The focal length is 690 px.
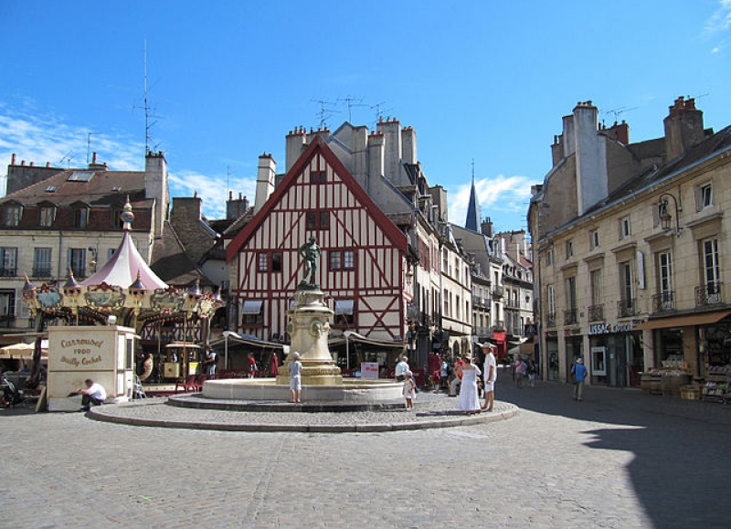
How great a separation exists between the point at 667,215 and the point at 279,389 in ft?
45.9

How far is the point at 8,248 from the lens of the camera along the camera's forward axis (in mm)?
34688

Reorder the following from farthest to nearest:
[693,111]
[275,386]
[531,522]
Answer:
[693,111]
[275,386]
[531,522]

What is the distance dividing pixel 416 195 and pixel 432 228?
372 cm

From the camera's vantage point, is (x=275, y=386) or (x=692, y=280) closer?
(x=275, y=386)

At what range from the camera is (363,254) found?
1230 inches

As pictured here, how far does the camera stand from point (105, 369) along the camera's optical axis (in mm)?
16438

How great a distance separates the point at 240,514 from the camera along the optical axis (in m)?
5.59

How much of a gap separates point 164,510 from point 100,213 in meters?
32.5

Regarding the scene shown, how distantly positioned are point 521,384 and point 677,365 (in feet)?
25.6

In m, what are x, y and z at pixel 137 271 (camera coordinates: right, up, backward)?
(-7.57, -0.24, -23.06)

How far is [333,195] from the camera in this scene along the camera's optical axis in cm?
3170

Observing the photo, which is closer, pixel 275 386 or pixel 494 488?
pixel 494 488

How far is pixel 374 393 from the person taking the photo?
15094 millimetres

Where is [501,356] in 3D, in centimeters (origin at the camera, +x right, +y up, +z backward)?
(1182, -804, -6050)

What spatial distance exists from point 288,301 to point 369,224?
5.05 m

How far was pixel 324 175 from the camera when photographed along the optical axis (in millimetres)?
31875

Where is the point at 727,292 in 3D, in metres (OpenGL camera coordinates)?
(10.15, -0.79, -19.45)

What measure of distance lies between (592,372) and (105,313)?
747 inches

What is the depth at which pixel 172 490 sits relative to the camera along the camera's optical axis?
6539 millimetres

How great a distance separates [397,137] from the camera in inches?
1489

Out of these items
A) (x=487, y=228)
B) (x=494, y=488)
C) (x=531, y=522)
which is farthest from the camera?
(x=487, y=228)

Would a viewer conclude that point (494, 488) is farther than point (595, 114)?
No
